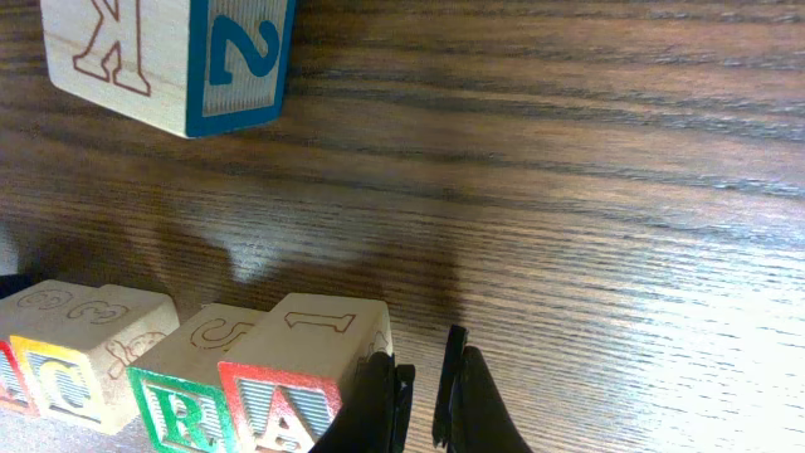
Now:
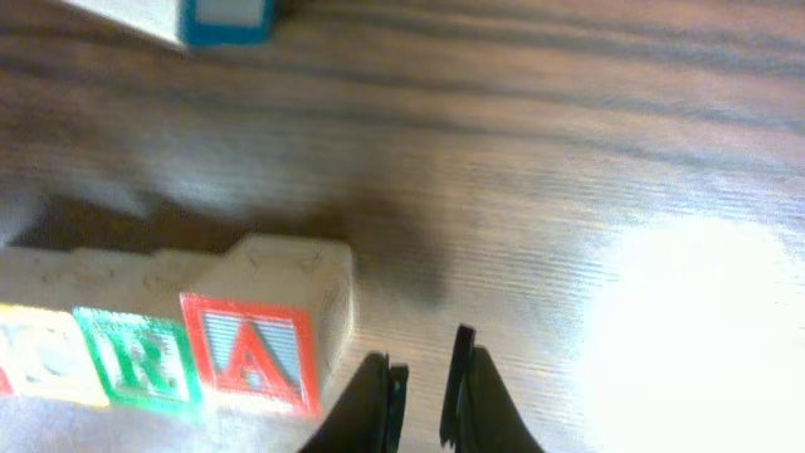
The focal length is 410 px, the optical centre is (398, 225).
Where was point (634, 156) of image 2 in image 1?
[653, 226]
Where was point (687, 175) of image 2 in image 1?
[713, 246]
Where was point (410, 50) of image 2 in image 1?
[417, 124]
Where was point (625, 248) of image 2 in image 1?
[649, 318]
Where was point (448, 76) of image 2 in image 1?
[455, 148]
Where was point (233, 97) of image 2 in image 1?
[255, 167]
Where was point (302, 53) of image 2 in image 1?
[316, 128]
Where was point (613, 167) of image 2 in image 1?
[630, 237]
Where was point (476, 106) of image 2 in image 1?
[484, 176]
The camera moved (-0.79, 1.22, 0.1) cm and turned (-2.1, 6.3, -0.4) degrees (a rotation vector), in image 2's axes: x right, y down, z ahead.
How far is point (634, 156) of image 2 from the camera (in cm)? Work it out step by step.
Same point in image 1: (653, 226)
Lens distortion: small
Corrected for the turn = (653, 226) rotated by (2.1, -6.3, 0.4) degrees = (594, 213)
Parallax in y = 213 - 156 = 57 px
Pixels from centre = 213 - 225 = -12 px
Depth = (focal length × move down - pixels from centre × move ahead) / parallax = (410 × 1.22 - (-12) × 0.1) / 57 = (500.2 - (-1.2)) / 57 = 501.4 / 57 = 8.8 cm
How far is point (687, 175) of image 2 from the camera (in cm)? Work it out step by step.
Same point in image 1: (713, 246)
Lens distortion: small
Corrected for the turn = (713, 246) rotated by (2.1, -6.3, 0.4) degrees = (646, 232)
Parallax in y = 232 - 175 = 57 px
Pixels from centre = 232 - 225 = 7 px
Depth = (focal length × move down - pixels from centre × move ahead) / parallax = (410 × 1.22 - 7 × 0.1) / 57 = (500.2 - 0.7) / 57 = 499.5 / 57 = 8.8 cm
